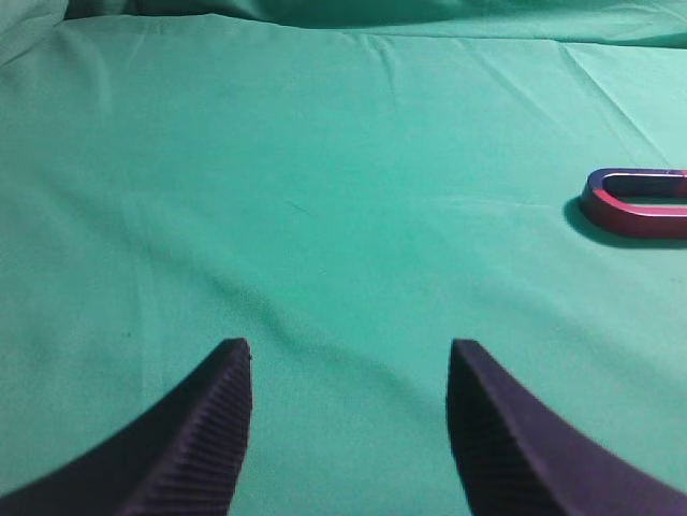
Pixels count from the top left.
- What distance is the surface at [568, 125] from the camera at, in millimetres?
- 434 mm
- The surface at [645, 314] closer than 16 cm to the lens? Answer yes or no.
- no
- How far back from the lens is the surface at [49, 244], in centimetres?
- 29.4 cm
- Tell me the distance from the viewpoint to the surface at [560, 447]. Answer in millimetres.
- 77 mm
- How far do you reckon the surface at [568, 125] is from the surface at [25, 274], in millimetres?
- 399 mm
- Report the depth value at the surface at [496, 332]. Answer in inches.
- 10.3 in
